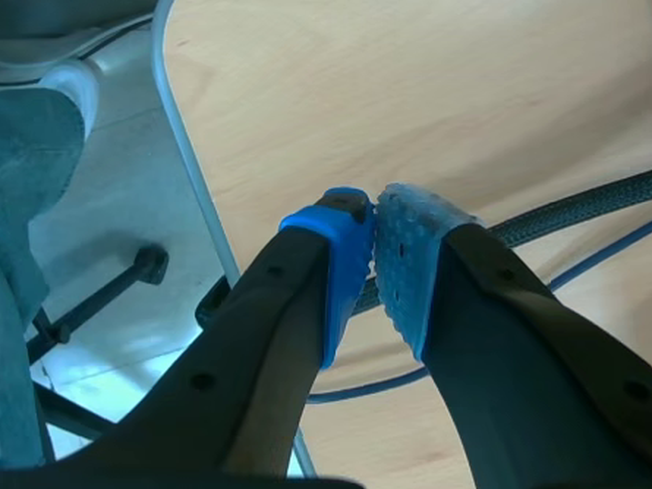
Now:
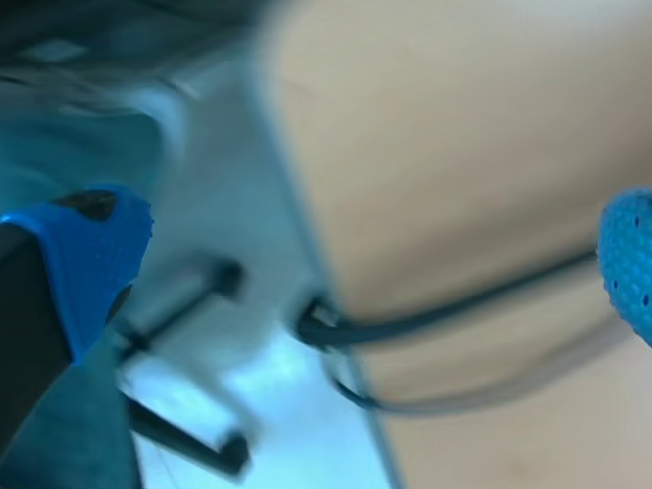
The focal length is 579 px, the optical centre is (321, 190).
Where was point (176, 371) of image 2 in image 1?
[96, 358]
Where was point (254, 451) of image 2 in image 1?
hidden
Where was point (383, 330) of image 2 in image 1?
hidden
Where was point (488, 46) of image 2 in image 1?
[391, 24]
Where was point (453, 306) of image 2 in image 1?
hidden
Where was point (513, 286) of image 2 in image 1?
hidden
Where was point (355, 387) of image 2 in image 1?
hidden
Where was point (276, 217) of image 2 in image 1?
[197, 198]
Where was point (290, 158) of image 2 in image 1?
[188, 140]
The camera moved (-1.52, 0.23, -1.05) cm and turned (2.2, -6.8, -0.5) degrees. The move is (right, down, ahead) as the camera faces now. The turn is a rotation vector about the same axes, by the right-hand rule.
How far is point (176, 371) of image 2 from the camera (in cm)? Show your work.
Match in image 1: (96, 358)
Lens distortion: small
Corrected for the turn = (96, 358) rotated by (-2.2, 6.8, 0.5) degrees = (168, 374)
Disparity in x = 168 - 176 = -8 px, too small to triangulate
Depth by eye ≈ 117.5 cm
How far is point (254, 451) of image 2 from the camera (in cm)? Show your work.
Match in image 1: hidden, so can't triangulate
Depth by eye ≈ 118.6 cm
